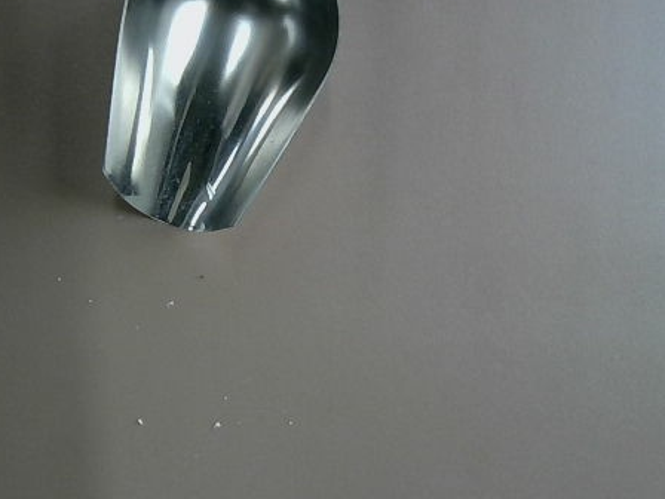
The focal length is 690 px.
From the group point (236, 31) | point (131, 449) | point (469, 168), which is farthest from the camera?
point (469, 168)

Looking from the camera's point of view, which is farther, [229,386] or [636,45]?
[636,45]

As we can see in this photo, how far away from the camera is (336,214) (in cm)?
36.1

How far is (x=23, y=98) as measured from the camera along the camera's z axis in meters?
0.332

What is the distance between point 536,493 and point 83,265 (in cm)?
27.3

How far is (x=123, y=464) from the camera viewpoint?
0.346 m

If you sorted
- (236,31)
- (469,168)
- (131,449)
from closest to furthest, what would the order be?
(236,31)
(131,449)
(469,168)

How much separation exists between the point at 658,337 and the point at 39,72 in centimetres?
36.0

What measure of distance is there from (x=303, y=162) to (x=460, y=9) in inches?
4.58

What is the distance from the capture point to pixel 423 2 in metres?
0.365

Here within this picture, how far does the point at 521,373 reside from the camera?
0.381 m

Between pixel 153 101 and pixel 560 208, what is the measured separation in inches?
8.73

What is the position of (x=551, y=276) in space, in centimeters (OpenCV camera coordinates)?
(11.9, 1.5, 38.2)

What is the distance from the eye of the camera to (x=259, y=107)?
0.328 meters

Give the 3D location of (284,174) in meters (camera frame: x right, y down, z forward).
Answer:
(-0.025, -0.039, 0.356)

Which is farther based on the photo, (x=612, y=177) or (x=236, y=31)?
(x=612, y=177)

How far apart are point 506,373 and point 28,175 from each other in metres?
0.271

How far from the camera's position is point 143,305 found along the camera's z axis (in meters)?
0.345

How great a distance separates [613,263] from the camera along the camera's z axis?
388 millimetres

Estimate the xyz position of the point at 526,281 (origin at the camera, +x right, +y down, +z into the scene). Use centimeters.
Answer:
(10.5, 1.7, 38.0)

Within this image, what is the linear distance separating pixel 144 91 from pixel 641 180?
0.270 m

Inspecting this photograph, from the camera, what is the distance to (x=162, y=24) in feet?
1.037
